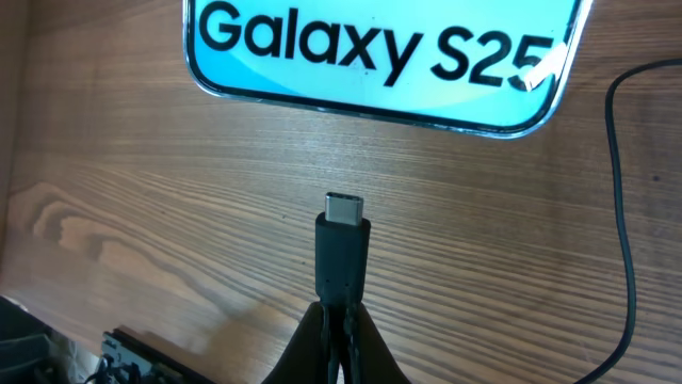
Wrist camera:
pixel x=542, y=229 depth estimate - 26.3 centimeters
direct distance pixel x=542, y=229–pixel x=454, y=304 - 9.3 centimeters
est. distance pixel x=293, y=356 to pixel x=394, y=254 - 26.1 centimeters
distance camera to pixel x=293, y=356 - 6.4 centimeters
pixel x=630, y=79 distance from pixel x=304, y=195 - 28.4 centimeters
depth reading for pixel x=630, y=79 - 24.3 centimeters
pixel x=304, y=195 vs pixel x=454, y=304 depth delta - 7.3 centimeters
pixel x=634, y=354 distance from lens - 23.6 centimeters
